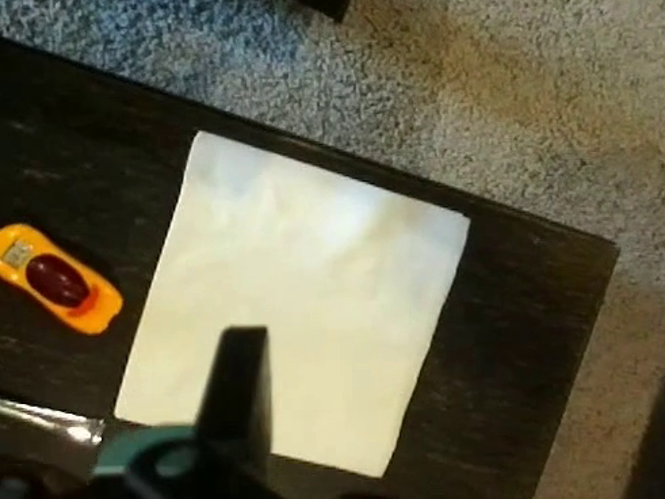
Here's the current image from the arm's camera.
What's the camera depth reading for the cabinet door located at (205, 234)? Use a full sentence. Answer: No cabinet door in view, so I can't say.
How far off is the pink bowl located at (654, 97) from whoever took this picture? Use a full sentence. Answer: I can't find the pink bowl in this picture.
Where in the image can you see a white napkin? Answer: (305, 289)
